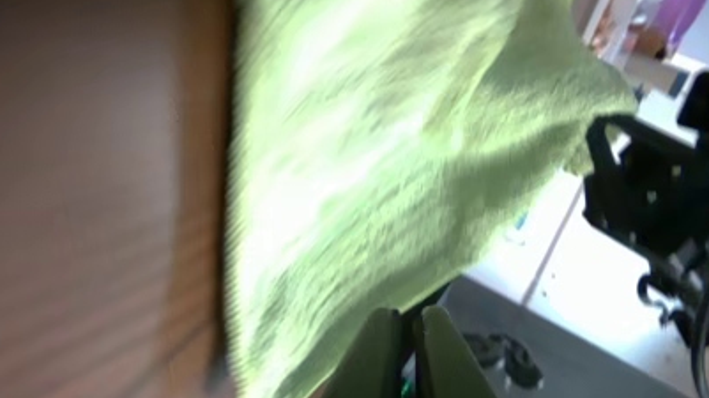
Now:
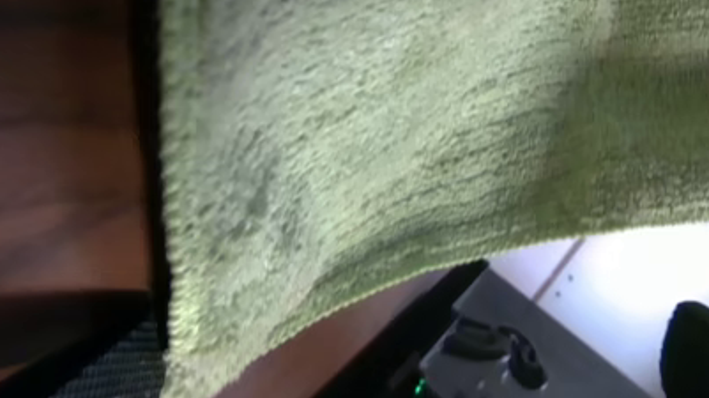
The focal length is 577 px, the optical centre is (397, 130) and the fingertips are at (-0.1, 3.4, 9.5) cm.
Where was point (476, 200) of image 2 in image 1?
[410, 263]
